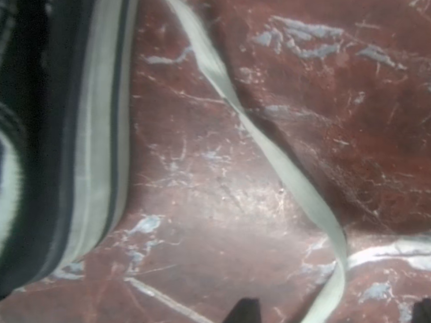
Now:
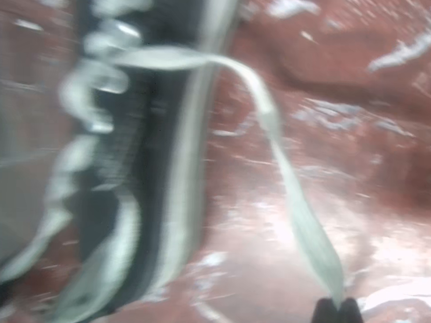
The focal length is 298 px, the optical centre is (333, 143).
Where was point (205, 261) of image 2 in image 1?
[139, 227]
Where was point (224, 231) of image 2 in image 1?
[162, 189]
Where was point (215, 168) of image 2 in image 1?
[148, 108]
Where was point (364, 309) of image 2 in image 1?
[335, 274]
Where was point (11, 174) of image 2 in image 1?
out of view
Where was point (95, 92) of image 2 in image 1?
out of view
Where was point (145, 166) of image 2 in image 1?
[32, 91]
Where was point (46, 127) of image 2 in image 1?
out of view
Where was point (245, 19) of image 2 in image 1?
out of view
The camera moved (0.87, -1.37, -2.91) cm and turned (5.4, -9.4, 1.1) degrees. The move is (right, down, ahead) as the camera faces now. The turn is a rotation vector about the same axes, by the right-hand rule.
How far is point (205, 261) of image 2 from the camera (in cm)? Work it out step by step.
In image 1: (139, 227)
Lens distortion: small, but non-square pixels can throw off triangulation
Estimated depth ≈ 18.1 cm
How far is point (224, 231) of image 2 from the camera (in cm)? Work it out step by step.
In image 1: (162, 189)
Lens distortion: small, but non-square pixels can throw off triangulation
Estimated depth ≈ 17.5 cm
